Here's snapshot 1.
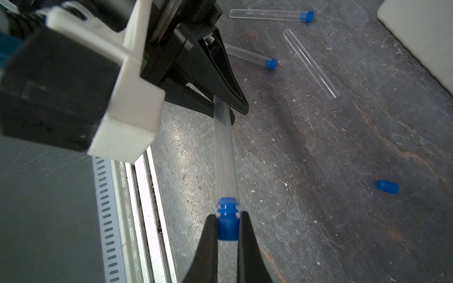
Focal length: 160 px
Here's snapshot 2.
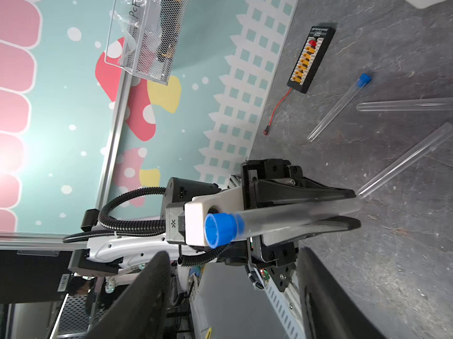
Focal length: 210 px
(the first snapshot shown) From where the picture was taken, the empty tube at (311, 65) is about 11.4 inches away.
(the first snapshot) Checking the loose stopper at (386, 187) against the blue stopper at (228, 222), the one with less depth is the blue stopper.
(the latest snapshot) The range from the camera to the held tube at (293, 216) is 6.0 inches.
